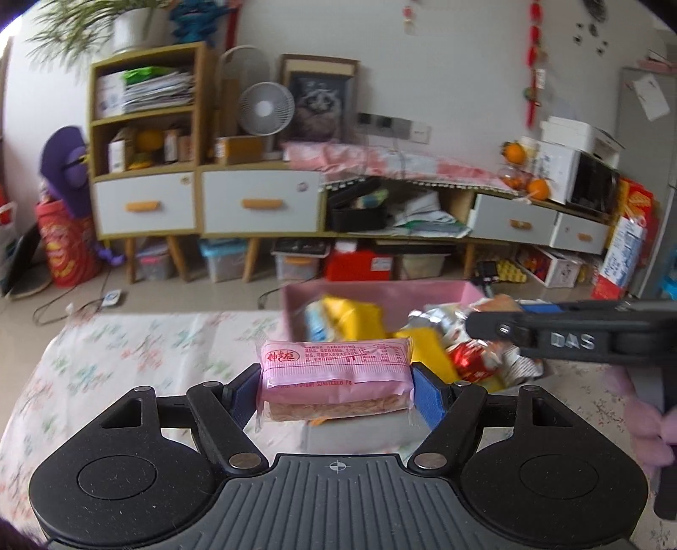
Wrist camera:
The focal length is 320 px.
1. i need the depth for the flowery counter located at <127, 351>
288 mm
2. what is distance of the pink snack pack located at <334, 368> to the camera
130 mm
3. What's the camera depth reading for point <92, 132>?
670 mm
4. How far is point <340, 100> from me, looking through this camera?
1021 mm
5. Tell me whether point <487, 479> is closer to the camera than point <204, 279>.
yes
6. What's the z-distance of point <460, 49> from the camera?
977 mm
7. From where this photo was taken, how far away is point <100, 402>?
224 mm
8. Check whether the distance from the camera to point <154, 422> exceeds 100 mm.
no
